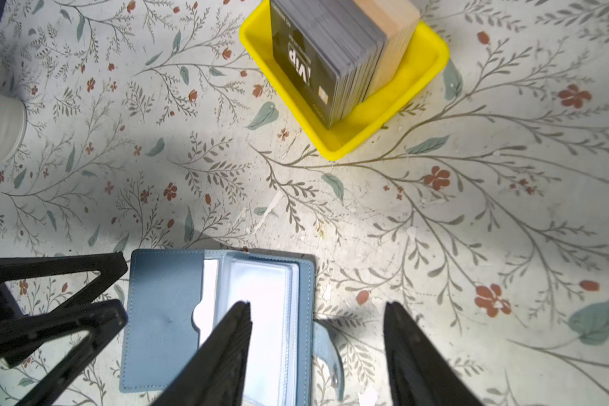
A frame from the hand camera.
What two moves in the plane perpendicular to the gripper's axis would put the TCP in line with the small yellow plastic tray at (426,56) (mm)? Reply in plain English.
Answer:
To center the small yellow plastic tray at (426,56) on the tool axis, the gripper moves 65 mm to the right and 73 mm up.
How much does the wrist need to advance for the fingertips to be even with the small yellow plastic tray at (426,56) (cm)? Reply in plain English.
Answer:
Along the gripper's pointing direction, the small yellow plastic tray at (426,56) lies ahead of the fingertips by 11.4 cm.
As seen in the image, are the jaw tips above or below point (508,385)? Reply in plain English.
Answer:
The jaw tips appear above point (508,385) in the image.
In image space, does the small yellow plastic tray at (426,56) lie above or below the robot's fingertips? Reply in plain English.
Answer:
The small yellow plastic tray at (426,56) appears above the robot's fingertips in the image.
